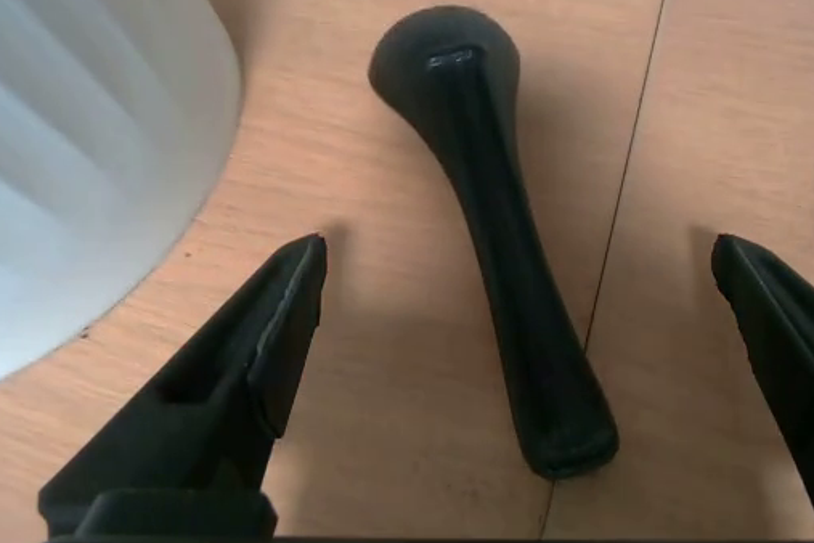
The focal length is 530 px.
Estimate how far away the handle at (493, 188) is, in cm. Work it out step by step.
Real size ≈ 13.4 cm
Endpoints: (421, 12), (605, 461)
Size in pixels = √((605 - 421)² + (461 - 12)²) = 485 px
Depth = focal length × real size / size in pixels = 530 × 13.4 / 485 = 14.6 cm
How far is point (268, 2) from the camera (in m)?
0.194
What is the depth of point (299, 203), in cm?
16.1
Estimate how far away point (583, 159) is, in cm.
16.1
